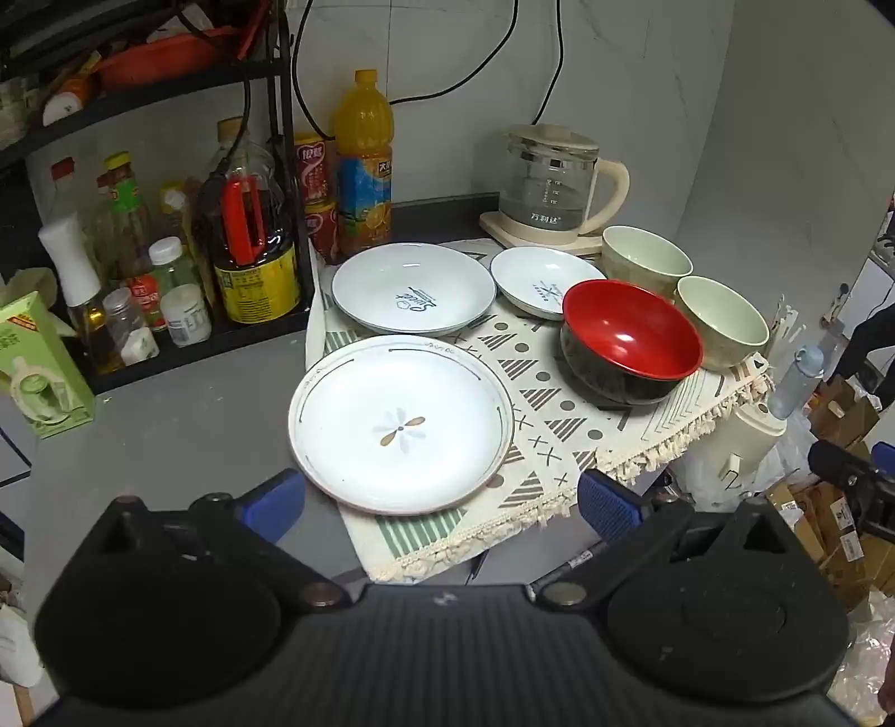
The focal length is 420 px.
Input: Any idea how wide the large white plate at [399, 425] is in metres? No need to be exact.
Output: 0.19
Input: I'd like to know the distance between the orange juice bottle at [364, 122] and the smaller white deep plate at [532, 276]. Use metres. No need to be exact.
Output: 0.31
